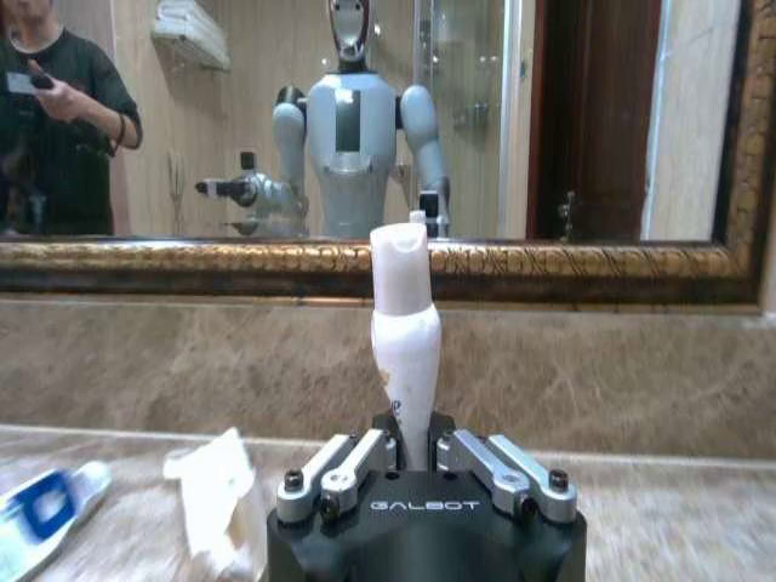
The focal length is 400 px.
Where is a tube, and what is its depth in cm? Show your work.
Location: (404, 330)
Endpoints: (372, 343), (440, 342)
Apparent span = √((440 - 372)² + (343 - 342)²) = 68 px
True span ≈ 3.4 cm
Depth = focal length · true span / apparent span = 400 · 3.4 / 68 = 20.0 cm
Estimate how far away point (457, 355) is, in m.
0.432
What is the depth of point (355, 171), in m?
1.153
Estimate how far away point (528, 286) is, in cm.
41.4
